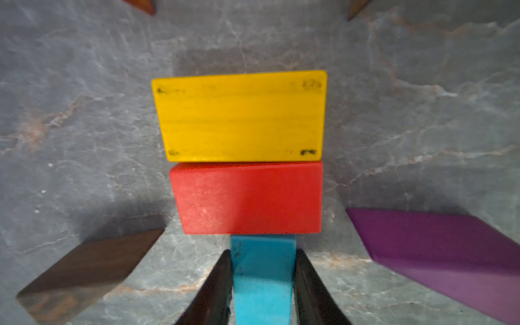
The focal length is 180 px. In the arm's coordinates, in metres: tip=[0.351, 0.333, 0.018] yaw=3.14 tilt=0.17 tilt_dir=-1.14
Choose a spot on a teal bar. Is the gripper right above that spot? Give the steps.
Teal bar: at (263, 270)
Where the gripper would land: (261, 262)
Gap right in the picture: about 0.001 m
Gap up in the picture: about 0.005 m (measured parallel to the ground, though from here the point appears below the landing spot)
Picture right, in the arm's axes = (cos(yaw), sin(yaw)) = (cos(3.14), sin(3.14)) = (-1.000, 0.002)
Picture up, in the arm's axes = (-sin(yaw), cos(yaw)) = (-0.002, -1.000)
Move = gap right * picture right + gap up * picture up = 0.001 * (-1.000, 0.002) + 0.005 * (-0.002, -1.000) = (-0.001, -0.005) m
Target = tip + move = (0.351, 0.333) + (-0.001, -0.005) = (0.350, 0.328) m
Length of the move = sqrt((-0.001)^2 + (-0.005)^2) = 0.005 m
Lined up (within 0.02 m)? 0.005 < 0.02, so yes
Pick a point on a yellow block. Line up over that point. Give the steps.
Yellow block: at (240, 116)
Where the gripper would land: (261, 262)
Gap right in the picture: about -0.007 m
Gap up in the picture: about 0.071 m
Picture right, in the arm's axes = (cos(yaw), sin(yaw)) = (cos(3.14), sin(3.14)) = (-1.000, 0.002)
Picture up, in the arm's axes = (-sin(yaw), cos(yaw)) = (-0.002, -1.000)
Move = gap right * picture right + gap up * picture up = -0.007 * (-1.000, 0.002) + 0.071 * (-0.002, -1.000) = (0.007, -0.071) m
Target = tip + move = (0.351, 0.333) + (0.007, -0.071) = (0.358, 0.262) m
Length of the move = sqrt(0.007^2 + (-0.071)^2) = 0.071 m
Lined up before moving (within 0.02 m)? 0.071 >= 0.02, so no
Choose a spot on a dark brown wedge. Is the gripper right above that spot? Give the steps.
Dark brown wedge: at (84, 270)
Where the gripper would land: (261, 262)
Gap right in the picture: about -0.083 m
Gap up in the picture: about 0.004 m
Picture right, in the arm's axes = (cos(yaw), sin(yaw)) = (cos(3.14), sin(3.14)) = (-1.000, 0.002)
Picture up, in the arm's axes = (-sin(yaw), cos(yaw)) = (-0.002, -1.000)
Move = gap right * picture right + gap up * picture up = -0.083 * (-1.000, 0.002) + 0.004 * (-0.002, -1.000) = (0.083, -0.004) m
Target = tip + move = (0.351, 0.333) + (0.083, -0.004) = (0.434, 0.329) m
Length of the move = sqrt(0.083^2 + (-0.004)^2) = 0.083 m
Lined up (within 0.02 m)? 0.083 >= 0.02, so no
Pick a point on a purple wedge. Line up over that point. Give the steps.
Purple wedge: at (439, 259)
Where the gripper would land: (261, 262)
Gap right in the picture: about 0.064 m
Gap up in the picture: about 0.027 m
Picture right, in the arm's axes = (cos(yaw), sin(yaw)) = (cos(3.14), sin(3.14)) = (-1.000, 0.002)
Picture up, in the arm's axes = (-sin(yaw), cos(yaw)) = (-0.002, -1.000)
Move = gap right * picture right + gap up * picture up = 0.064 * (-1.000, 0.002) + 0.027 * (-0.002, -1.000) = (-0.064, -0.027) m
Target = tip + move = (0.351, 0.333) + (-0.064, -0.027) = (0.287, 0.306) m
Length of the move = sqrt((-0.064)^2 + (-0.027)^2) = 0.069 m
Lined up before moving (within 0.02 m)? 0.069 >= 0.02, so no
